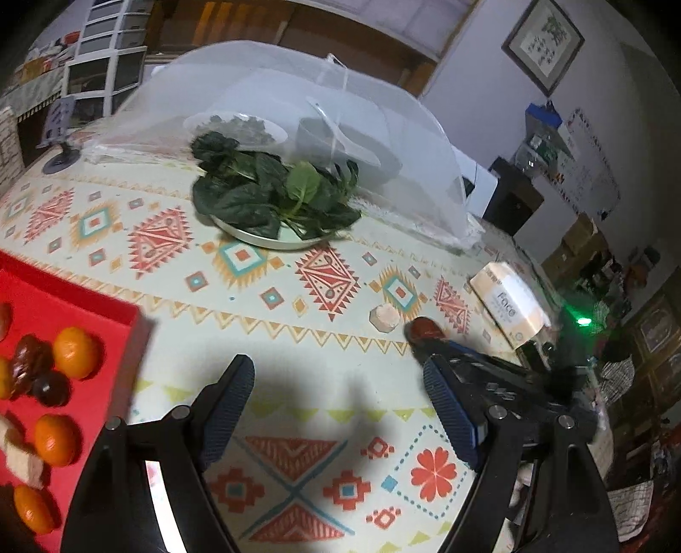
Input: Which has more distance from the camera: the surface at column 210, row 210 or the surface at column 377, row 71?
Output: surface at column 377, row 71
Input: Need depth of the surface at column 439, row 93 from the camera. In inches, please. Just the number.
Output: 39.6
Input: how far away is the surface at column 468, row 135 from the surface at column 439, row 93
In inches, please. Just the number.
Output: 12.6
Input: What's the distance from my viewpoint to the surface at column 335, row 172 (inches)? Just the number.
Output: 11.9
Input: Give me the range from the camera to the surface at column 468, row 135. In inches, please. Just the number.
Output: 47.0
